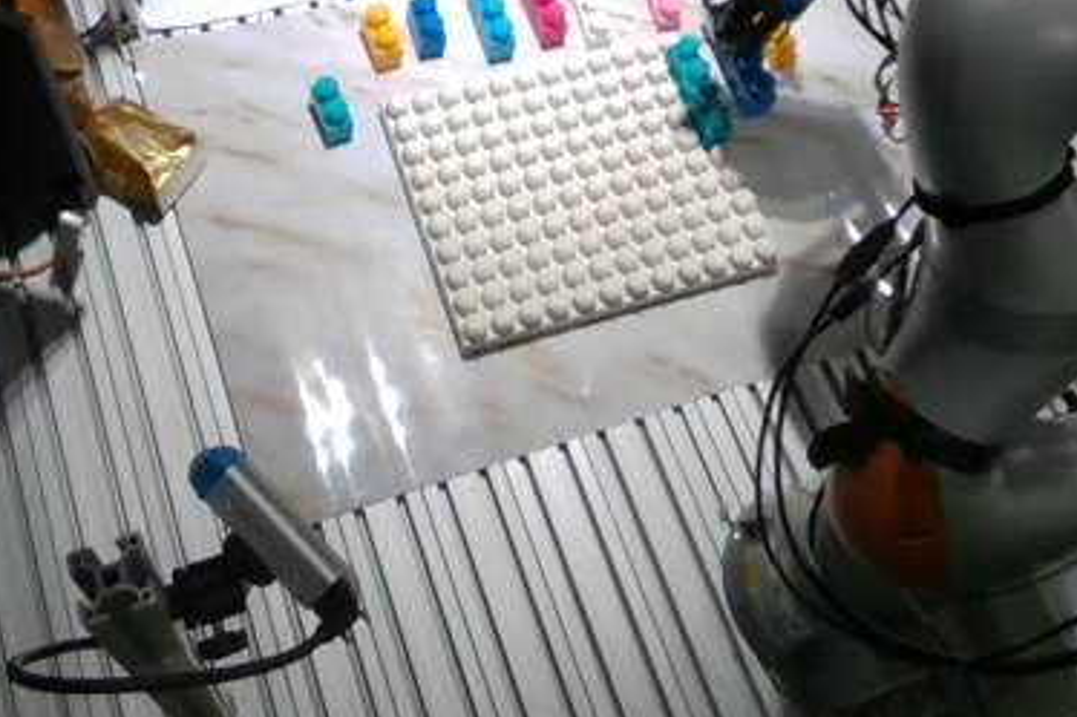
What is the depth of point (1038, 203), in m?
0.842
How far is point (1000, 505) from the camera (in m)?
0.949
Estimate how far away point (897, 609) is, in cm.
100.1
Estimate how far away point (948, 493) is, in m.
0.938
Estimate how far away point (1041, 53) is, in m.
0.789
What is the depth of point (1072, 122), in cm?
82.0
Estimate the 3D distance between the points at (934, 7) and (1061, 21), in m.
0.074
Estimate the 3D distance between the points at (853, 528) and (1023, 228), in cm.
26.8
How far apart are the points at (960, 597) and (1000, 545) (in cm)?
5.4
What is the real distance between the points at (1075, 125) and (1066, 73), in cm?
4.7
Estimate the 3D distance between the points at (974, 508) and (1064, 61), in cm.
34.1
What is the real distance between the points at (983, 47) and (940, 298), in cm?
20.6
